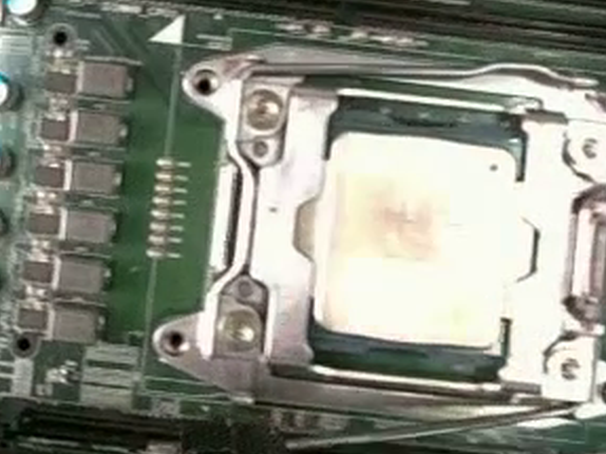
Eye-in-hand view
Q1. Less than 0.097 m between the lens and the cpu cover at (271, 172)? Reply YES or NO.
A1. NO

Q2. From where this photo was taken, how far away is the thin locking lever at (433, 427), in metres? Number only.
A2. 0.188

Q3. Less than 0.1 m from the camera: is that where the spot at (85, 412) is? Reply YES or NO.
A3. NO

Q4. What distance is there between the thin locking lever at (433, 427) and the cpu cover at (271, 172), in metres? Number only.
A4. 0.064

